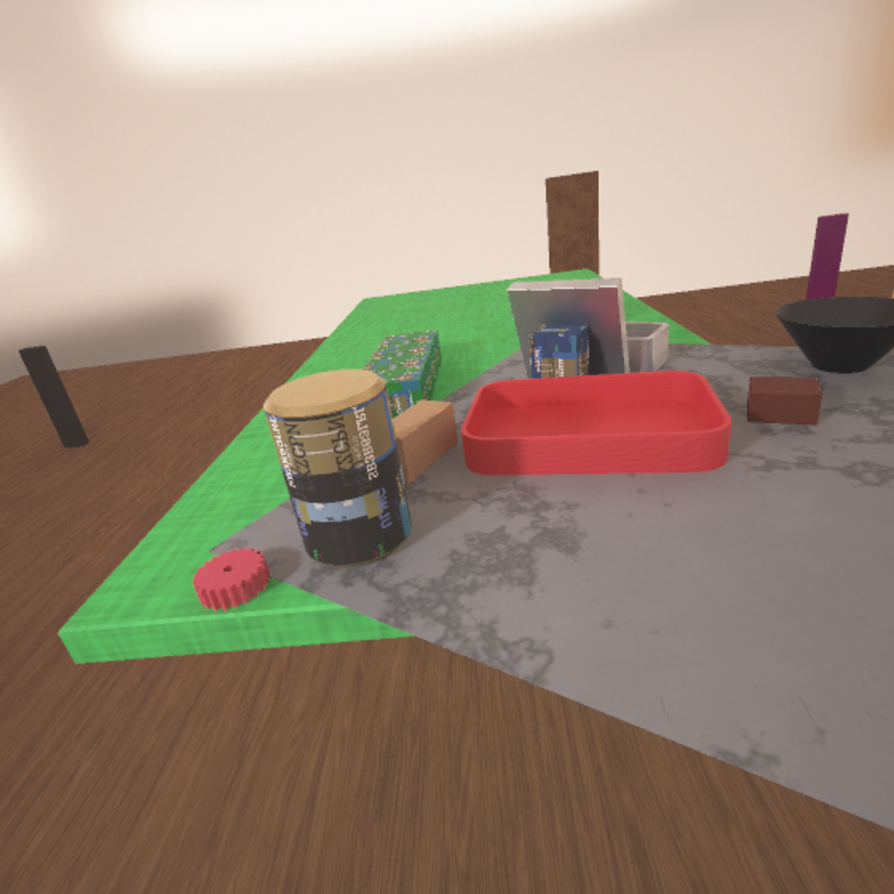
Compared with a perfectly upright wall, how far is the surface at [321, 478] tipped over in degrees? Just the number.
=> 0
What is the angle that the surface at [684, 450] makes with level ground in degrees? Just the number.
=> 90
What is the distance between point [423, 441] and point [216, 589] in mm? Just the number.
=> 193
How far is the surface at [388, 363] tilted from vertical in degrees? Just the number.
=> 90
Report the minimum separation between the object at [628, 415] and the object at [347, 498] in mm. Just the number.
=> 74
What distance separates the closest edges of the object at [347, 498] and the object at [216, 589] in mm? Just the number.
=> 26
